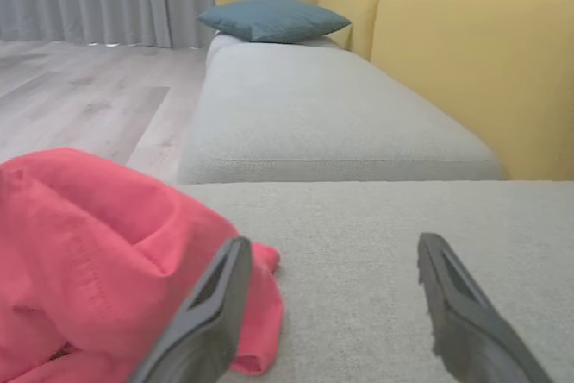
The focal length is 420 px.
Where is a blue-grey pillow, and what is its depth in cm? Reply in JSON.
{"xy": [271, 21], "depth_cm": 161.6}
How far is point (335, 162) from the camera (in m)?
0.672
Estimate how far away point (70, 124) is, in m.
1.661
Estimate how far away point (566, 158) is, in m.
0.704
